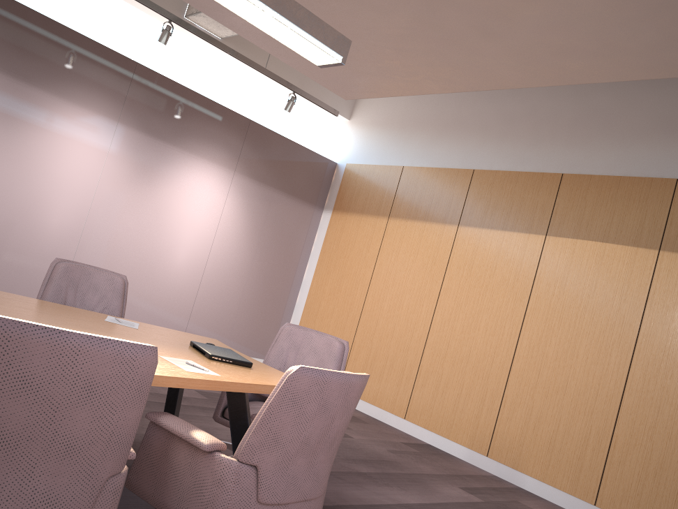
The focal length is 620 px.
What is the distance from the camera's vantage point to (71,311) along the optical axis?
3.12 m

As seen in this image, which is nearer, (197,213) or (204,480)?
(204,480)

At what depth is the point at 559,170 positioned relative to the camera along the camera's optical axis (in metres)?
6.29

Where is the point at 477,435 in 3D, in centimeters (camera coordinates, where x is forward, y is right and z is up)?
(616, 138, -180)

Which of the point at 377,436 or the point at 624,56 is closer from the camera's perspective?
the point at 624,56

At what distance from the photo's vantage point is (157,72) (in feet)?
23.6

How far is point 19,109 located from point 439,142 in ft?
15.1

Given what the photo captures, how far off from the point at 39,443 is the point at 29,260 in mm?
5442

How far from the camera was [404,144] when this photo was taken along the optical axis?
26.0ft

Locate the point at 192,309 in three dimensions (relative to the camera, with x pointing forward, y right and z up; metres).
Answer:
(7.57, -1.80, -0.67)

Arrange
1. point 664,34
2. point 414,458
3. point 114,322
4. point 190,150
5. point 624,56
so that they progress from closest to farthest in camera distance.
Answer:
point 114,322, point 664,34, point 624,56, point 414,458, point 190,150

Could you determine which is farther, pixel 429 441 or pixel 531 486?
pixel 429 441

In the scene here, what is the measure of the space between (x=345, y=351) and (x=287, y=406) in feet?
6.36

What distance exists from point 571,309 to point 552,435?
1.17 m

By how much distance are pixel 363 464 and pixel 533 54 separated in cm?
326

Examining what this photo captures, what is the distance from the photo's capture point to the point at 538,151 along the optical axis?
6513 mm

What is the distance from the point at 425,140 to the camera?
7.69 m

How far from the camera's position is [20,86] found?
19.6ft

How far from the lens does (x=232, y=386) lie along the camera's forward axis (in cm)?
249

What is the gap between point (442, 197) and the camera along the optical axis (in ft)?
23.8

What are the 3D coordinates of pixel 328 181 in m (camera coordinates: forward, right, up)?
(8.73, -0.14, 1.02)

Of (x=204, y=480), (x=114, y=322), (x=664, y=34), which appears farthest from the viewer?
(x=664, y=34)

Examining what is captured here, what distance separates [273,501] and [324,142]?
24.2 ft
